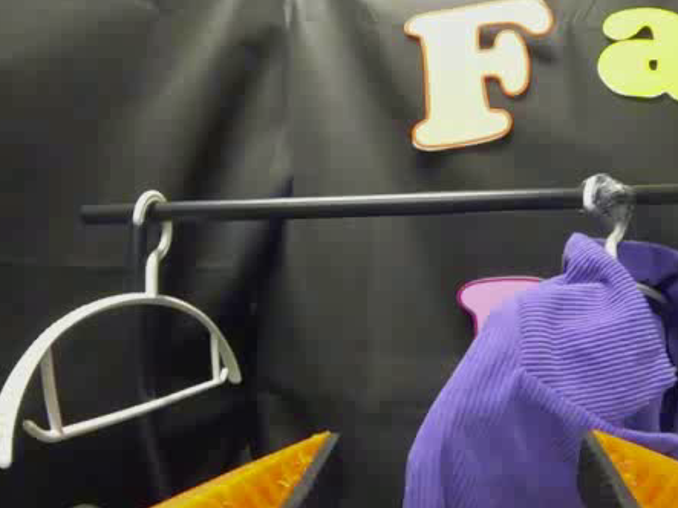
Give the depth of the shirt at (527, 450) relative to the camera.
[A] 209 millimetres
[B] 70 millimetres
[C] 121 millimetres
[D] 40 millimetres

[A]

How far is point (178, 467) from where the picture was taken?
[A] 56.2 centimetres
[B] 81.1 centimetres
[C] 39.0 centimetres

[A]

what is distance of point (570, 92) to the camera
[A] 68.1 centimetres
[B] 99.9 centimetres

[A]

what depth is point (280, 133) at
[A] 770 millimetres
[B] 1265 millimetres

[A]

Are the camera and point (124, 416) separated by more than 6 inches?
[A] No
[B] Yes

[B]

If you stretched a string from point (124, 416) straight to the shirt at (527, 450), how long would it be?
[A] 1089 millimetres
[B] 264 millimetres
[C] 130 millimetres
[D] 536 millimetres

[B]

